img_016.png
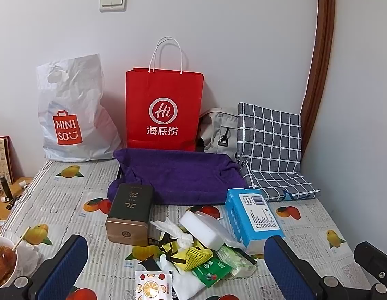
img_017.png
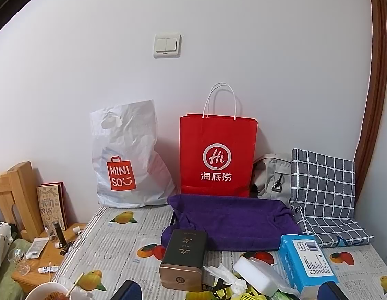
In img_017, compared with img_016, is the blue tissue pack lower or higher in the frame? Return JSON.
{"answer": "lower"}

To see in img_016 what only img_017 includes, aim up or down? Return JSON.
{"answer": "up"}

